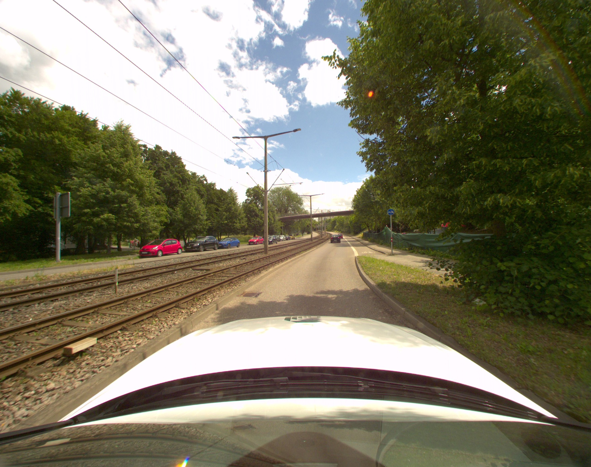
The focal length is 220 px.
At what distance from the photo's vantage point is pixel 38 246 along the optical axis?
75.4 ft

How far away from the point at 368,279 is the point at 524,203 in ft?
12.7

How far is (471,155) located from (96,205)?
72.0 ft

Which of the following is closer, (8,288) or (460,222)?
(460,222)

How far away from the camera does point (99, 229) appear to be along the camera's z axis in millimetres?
16833

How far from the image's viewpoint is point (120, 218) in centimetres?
1720

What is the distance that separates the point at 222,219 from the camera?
3604cm

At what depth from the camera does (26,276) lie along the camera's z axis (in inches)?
354

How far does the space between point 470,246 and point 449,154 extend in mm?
1661

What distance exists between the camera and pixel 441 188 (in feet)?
11.9

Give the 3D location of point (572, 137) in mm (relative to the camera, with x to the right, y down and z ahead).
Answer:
(4154, -1430, 3370)

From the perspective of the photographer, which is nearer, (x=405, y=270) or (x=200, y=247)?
(x=405, y=270)

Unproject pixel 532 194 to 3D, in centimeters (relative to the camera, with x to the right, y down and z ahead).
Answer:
(369, -59, 351)

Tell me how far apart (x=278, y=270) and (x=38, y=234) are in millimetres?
29128

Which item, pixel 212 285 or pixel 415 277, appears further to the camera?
pixel 212 285

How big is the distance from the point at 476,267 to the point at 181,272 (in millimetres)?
10336

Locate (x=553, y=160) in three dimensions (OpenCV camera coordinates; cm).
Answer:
(379, -106, 330)

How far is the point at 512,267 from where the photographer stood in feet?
10.9

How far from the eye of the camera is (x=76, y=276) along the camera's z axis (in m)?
8.34

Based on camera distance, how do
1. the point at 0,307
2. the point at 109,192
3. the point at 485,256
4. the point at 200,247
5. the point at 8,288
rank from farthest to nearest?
the point at 200,247 → the point at 109,192 → the point at 8,288 → the point at 0,307 → the point at 485,256

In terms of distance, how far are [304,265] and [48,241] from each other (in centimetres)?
2991

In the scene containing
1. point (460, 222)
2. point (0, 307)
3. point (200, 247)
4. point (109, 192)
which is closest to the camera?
point (460, 222)

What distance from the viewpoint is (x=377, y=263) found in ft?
30.3
